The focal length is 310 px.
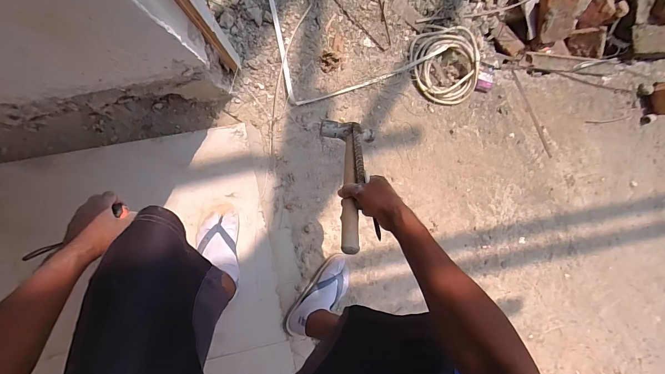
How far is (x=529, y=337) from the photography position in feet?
3.804

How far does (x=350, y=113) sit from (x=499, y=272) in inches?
29.97

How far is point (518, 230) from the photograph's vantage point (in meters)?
1.097

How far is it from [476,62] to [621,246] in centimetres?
100.8

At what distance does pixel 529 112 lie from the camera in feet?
3.461

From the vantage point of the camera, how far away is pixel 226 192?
2.641 feet

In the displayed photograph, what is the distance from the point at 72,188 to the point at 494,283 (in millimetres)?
1274

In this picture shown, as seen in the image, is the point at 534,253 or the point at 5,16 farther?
the point at 534,253

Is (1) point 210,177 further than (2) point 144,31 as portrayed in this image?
Yes

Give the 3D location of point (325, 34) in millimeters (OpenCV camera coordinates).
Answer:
(-20, -411, 842)

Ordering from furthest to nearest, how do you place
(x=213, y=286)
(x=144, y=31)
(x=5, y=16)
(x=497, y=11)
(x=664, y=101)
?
(x=664, y=101)
(x=497, y=11)
(x=213, y=286)
(x=144, y=31)
(x=5, y=16)

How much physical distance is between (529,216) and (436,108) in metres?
0.527

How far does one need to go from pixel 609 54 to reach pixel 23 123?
1.733 metres

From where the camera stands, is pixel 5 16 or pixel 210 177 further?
pixel 210 177

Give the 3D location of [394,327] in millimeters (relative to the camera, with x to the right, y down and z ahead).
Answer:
(102, 228, 511)

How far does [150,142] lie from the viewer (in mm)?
760

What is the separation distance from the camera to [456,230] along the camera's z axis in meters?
1.016

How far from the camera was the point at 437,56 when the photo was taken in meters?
0.932

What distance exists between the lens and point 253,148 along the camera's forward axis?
2.661 ft

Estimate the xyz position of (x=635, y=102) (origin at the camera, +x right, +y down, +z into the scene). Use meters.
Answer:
(1.116, -0.309, 1.153)

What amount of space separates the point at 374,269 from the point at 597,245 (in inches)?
35.44

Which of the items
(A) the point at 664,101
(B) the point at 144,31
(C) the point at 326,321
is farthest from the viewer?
(A) the point at 664,101

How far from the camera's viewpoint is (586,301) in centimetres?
120.5
